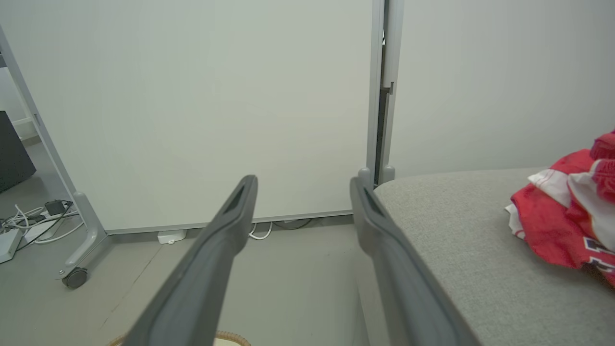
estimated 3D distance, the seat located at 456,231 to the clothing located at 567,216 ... 12 centimetres.
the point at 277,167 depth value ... 76 centimetres.
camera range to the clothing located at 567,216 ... 22 centimetres.
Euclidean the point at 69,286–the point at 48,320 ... 11 centimetres.
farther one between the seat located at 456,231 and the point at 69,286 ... The point at 69,286.
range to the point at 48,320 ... 60 centimetres.
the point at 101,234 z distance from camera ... 82 centimetres.
